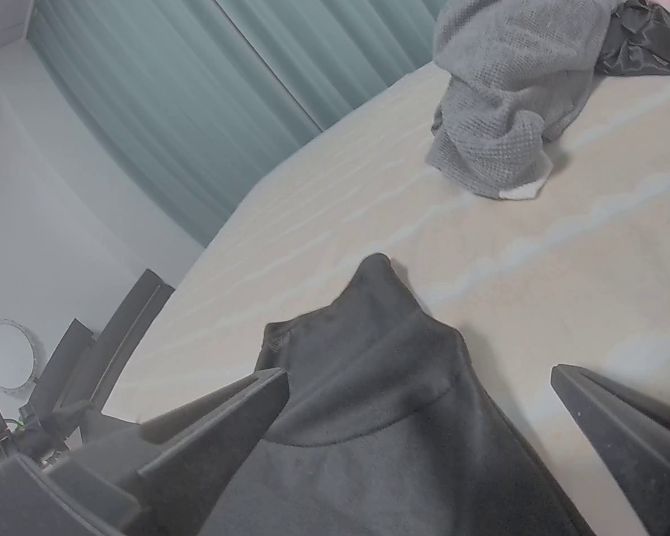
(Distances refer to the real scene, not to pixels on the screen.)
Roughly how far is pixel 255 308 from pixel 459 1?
385 mm

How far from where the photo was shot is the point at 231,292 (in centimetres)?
46.1

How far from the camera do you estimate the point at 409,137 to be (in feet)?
1.228

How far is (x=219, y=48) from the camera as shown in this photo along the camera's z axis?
1.271m

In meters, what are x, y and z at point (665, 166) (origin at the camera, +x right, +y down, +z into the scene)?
(0.175, -0.050, 0.083)

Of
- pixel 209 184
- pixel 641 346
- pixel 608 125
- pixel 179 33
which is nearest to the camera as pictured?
pixel 641 346

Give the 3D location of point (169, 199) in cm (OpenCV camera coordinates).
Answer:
(-138.2, -51.3, 227.2)

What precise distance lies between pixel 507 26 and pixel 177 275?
2.666 meters

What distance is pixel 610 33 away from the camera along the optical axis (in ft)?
0.425

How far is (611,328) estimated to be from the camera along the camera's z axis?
0.263 ft

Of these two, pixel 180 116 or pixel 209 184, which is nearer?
pixel 180 116

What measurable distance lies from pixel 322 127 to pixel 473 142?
1.462 metres

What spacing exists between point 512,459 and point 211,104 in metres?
1.947

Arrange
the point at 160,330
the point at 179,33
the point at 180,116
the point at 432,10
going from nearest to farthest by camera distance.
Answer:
the point at 160,330 → the point at 432,10 → the point at 179,33 → the point at 180,116

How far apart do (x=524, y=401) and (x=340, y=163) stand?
52.5cm

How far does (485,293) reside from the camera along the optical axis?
0.138m

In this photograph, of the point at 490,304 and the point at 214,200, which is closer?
the point at 490,304

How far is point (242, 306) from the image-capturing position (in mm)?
385

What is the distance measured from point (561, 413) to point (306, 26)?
5.098 feet

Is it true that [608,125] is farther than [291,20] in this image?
No

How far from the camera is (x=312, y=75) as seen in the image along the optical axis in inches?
49.59

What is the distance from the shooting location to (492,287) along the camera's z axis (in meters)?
0.136

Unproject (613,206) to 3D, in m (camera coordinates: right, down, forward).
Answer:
(0.142, -0.029, 0.102)
